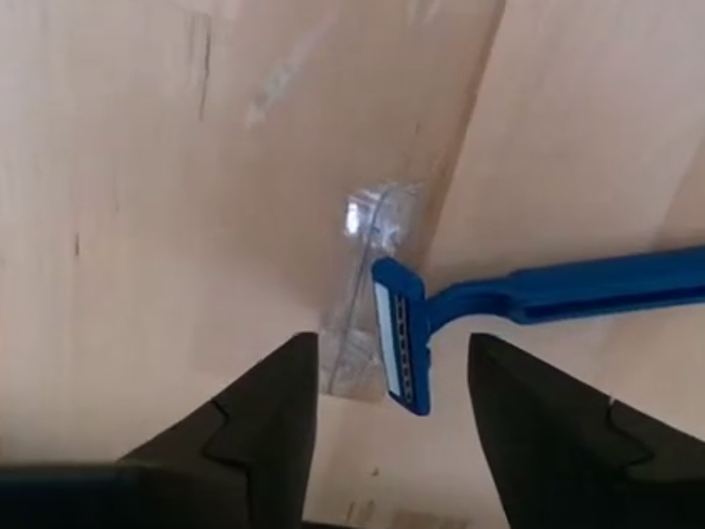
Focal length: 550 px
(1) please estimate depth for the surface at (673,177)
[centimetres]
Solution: 11.3
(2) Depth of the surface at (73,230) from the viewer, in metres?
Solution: 0.115
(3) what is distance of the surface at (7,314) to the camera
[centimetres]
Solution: 12.2
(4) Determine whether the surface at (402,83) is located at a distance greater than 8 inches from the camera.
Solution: no
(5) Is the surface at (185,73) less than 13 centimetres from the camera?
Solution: yes
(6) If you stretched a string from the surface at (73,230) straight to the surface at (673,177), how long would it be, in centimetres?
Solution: 12.7
